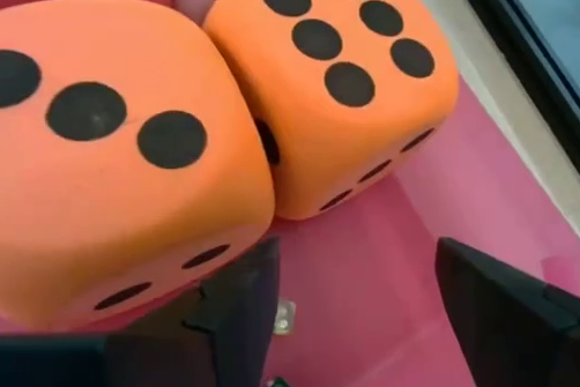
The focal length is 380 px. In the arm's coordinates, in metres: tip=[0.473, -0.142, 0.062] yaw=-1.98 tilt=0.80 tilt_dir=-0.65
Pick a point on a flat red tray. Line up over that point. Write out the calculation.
Flat red tray: pixel (422, 248)
Where the gripper would land: (313, 291)
Gap right in the image ≈ 0.056 m
Gap up in the image ≈ 0.023 m
Image right, in the arm's axes = (cos(yaw), sin(yaw)) = (cos(-1.98), sin(-1.98)) = (-0.398, -0.917)
Image up, in the arm's axes = (-sin(yaw), cos(yaw)) = (0.917, -0.398)
Move = gap right × image right + gap up × image up = 0.056 × (-0.398, -0.917) + 0.023 × (0.917, -0.398) = (-0.001, -0.061) m
Target = tip + move = (0.473, -0.142) + (-0.001, -0.061) = (0.472, -0.203) m
Length of the move = √((-0.001)² + (-0.061)²) = 0.061 m
Already lined up (within 0.02 m)? 0.061 ≥ 0.02, so no
